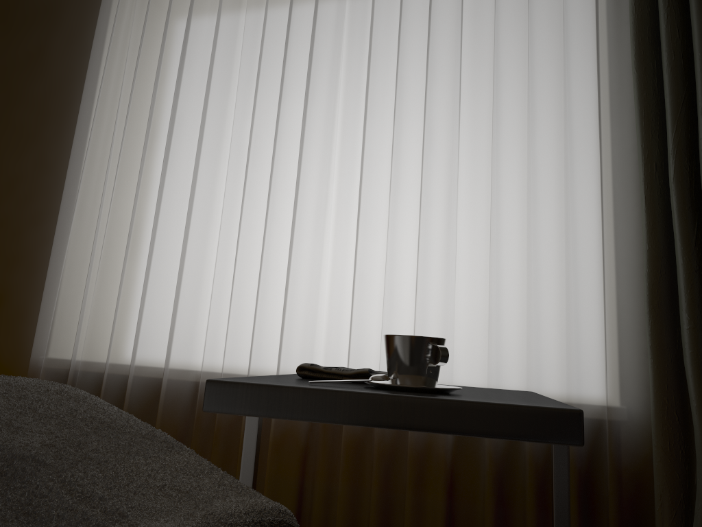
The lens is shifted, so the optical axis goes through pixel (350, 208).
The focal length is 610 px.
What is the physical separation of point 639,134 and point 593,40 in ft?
1.35

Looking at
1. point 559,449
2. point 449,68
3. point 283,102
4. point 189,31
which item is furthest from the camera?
point 189,31

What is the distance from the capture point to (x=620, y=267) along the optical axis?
173 cm

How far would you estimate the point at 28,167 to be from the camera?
2.68 m

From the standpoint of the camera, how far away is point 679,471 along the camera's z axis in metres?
1.49

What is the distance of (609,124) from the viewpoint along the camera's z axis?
1830 millimetres

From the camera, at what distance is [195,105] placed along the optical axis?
2375 mm

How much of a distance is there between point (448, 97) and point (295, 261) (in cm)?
76

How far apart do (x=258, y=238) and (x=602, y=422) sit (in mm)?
1226

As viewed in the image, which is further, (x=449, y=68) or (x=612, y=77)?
(x=449, y=68)

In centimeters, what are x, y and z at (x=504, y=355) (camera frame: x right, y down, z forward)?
(45, 43, 178)

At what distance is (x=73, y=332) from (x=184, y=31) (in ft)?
4.18

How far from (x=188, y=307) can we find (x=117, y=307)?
0.30 metres

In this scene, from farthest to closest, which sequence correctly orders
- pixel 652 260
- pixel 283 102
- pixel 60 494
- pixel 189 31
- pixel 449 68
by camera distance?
pixel 189 31 → pixel 283 102 → pixel 449 68 → pixel 652 260 → pixel 60 494

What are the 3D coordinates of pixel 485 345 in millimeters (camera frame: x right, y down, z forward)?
(403, 408, 1809)

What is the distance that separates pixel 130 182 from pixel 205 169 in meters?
0.35

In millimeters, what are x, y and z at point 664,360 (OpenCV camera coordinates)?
(802, 387, 1548)

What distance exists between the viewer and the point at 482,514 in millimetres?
1703

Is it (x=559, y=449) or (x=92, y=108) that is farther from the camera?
(x=92, y=108)

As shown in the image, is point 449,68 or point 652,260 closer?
point 652,260

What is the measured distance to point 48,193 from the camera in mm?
2604

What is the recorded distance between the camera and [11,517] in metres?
0.40

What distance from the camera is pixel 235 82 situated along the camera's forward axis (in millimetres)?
2361
